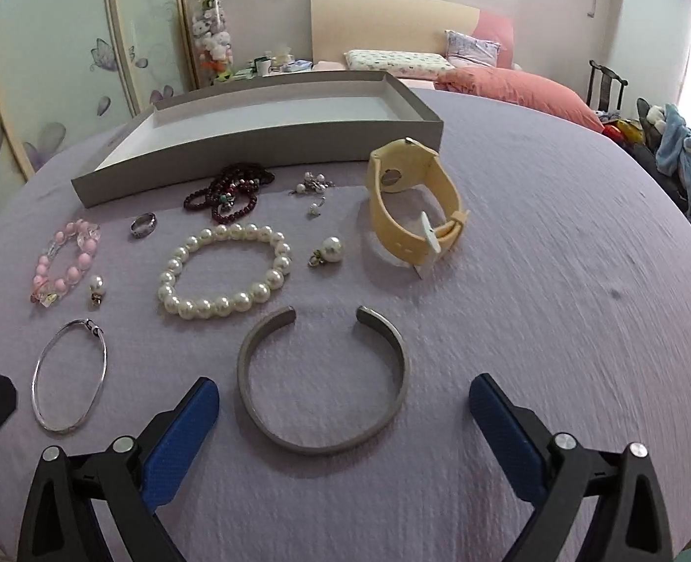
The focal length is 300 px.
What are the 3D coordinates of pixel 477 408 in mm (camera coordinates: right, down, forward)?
(50, 47, 99)

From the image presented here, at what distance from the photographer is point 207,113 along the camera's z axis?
32.4 cm

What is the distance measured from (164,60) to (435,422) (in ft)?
7.034

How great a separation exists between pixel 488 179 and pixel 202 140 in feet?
0.725

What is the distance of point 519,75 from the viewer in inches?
37.12

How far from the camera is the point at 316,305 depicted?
140 millimetres

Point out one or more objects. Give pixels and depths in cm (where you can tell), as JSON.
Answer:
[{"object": "thin silver bangle", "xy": [70, 376]}, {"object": "dark red bead string", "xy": [229, 188]}, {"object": "yellow watch", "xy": [414, 203], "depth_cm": 19.0}, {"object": "pearl bracelet", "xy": [224, 272]}, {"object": "silver ring", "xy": [143, 224]}, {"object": "chair", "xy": [606, 85]}]

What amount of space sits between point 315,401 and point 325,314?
1.62 inches

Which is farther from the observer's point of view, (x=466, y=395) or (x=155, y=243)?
(x=155, y=243)

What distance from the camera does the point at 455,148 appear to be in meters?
0.248

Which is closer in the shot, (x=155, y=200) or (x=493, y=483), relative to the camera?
(x=493, y=483)

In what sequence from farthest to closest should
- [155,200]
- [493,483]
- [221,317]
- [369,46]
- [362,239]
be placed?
[369,46]
[155,200]
[362,239]
[221,317]
[493,483]

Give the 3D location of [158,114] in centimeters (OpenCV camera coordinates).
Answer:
(-26.1, -23.7, 32.1)

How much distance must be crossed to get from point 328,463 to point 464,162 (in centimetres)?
24.0

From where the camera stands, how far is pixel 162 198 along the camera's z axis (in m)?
0.203

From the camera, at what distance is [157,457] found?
0.194 ft

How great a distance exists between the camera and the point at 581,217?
19.2cm

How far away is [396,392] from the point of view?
11.3 cm
